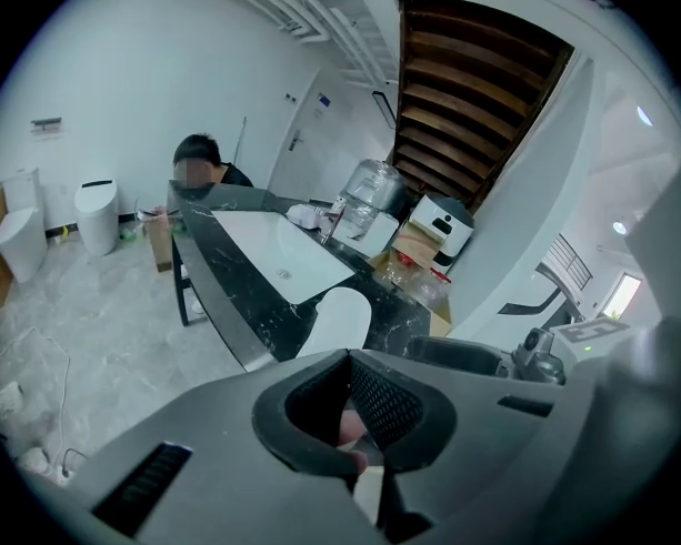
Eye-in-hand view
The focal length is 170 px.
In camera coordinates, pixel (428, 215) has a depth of 1.24 metres.
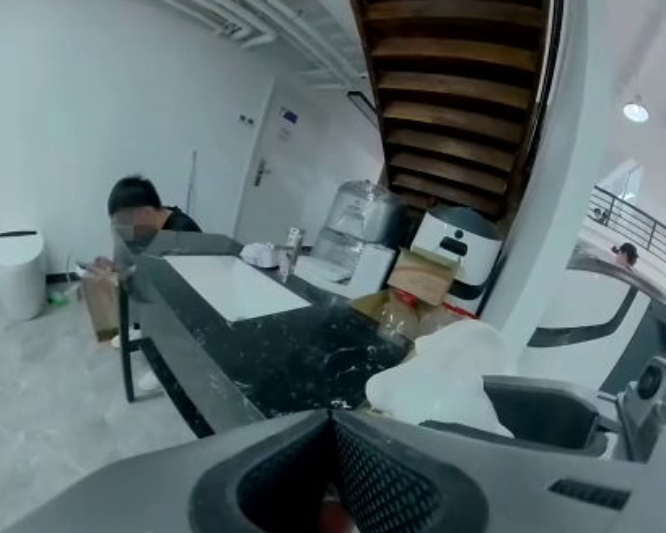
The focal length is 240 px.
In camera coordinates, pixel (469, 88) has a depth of 1.48 metres.
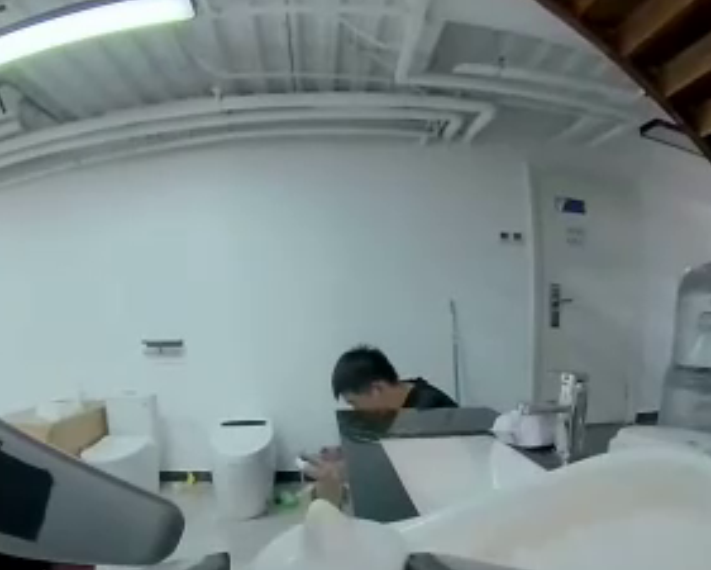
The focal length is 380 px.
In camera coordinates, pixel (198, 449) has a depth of 2.39 metres.
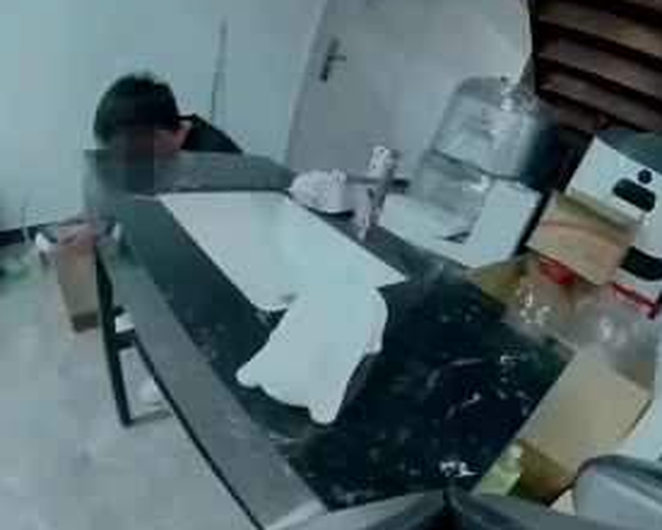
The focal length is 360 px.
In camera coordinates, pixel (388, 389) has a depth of 0.35 metres.
